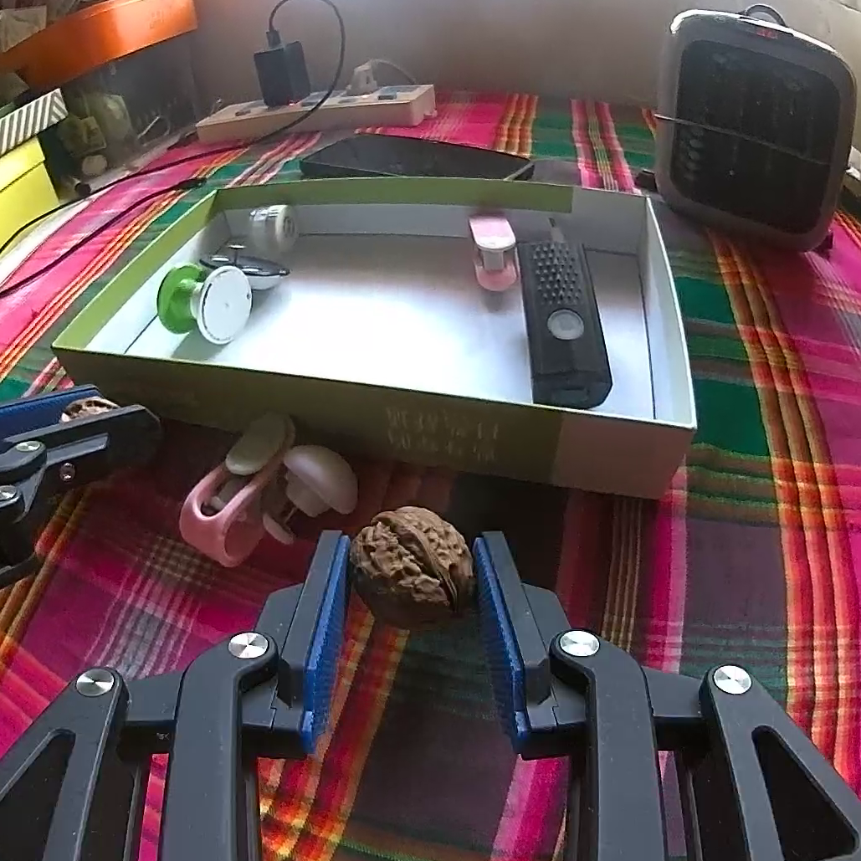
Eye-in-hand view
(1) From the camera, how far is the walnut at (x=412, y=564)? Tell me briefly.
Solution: It's about 109 mm away.
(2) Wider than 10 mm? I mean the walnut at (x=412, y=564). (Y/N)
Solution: Y
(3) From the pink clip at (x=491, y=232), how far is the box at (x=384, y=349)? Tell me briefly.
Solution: They're about 73 mm apart.
